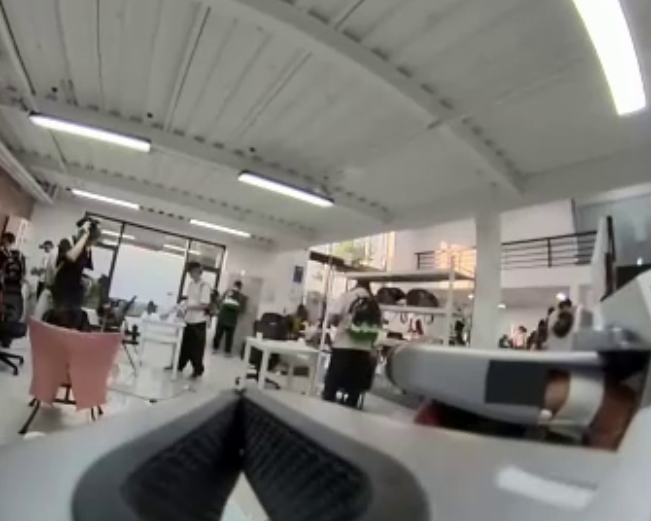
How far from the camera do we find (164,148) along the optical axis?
8.687 feet

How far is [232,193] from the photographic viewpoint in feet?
14.432

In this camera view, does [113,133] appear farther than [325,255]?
No

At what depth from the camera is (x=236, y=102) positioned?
228.8 cm

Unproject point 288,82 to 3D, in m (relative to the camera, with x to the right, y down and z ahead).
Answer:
(-0.220, -1.382, 2.082)

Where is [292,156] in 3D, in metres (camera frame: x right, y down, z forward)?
(-0.335, -1.176, 3.224)

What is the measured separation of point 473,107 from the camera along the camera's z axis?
220.9 centimetres

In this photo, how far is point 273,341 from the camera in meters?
3.986

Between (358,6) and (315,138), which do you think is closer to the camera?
(358,6)

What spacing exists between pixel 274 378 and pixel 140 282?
9.181ft

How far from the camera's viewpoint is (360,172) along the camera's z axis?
137.73 inches

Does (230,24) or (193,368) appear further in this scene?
(193,368)

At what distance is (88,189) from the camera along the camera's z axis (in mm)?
3749

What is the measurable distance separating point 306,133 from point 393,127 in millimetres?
815

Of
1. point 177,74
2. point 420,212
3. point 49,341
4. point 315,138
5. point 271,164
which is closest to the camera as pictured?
point 49,341

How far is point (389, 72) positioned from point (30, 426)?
11.404 ft

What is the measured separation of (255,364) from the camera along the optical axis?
13.754ft

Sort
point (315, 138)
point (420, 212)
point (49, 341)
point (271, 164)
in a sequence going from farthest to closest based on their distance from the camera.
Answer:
point (420, 212) > point (271, 164) > point (315, 138) > point (49, 341)

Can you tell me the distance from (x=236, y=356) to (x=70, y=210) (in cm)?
421.7

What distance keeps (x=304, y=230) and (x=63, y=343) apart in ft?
14.701

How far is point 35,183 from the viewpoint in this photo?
10.148 ft

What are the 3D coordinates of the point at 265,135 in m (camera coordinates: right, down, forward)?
(-0.559, -1.277, 2.798)

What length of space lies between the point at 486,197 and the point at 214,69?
3.189 metres
